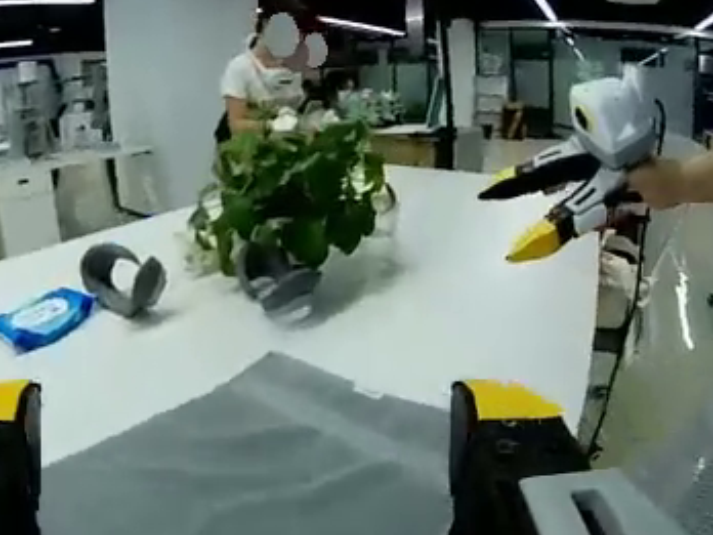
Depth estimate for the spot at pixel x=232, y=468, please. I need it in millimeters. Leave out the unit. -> 404
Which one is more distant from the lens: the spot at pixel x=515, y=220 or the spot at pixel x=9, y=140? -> spot at pixel x=9, y=140
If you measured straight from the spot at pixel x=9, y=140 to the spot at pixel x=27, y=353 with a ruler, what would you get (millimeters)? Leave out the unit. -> 3248
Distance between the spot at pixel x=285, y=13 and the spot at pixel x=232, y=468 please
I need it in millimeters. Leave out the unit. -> 1582
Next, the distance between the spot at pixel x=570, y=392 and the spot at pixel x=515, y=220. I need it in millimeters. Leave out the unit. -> 730
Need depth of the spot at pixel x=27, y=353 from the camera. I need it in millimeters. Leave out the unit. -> 522
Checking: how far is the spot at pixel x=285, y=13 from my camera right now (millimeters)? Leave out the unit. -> 1446
